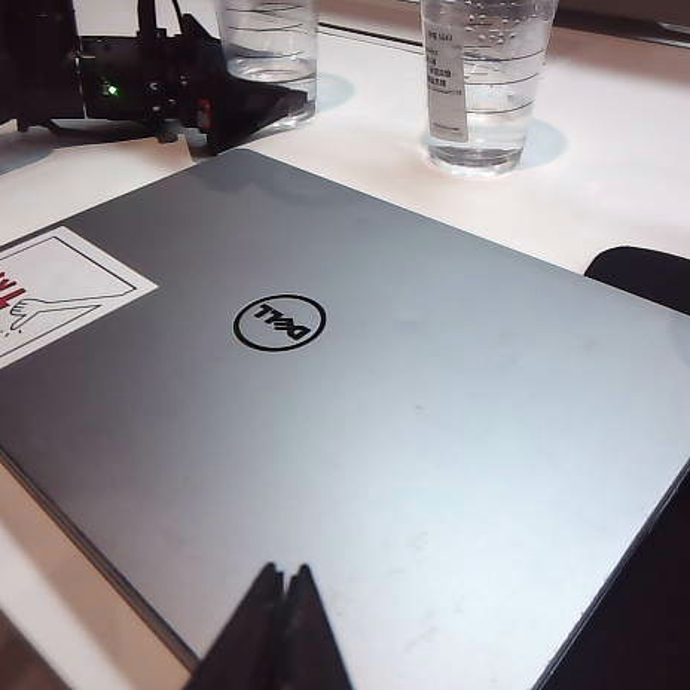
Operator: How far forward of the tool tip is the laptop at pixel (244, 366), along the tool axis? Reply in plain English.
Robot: In the pointing direction, the distance still to close between the jaws and the laptop at pixel (244, 366) is 15.7 centimeters.
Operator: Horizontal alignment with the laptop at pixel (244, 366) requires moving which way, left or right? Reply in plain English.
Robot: Relative to my fingers, the laptop at pixel (244, 366) is on my left.
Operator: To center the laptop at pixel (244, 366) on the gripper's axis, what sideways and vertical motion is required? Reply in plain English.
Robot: In the gripper's frame, pointing the fingers straight at the laptop at pixel (244, 366) calls for a shift of 3.8 centimeters to the left and 7.0 centimeters down.
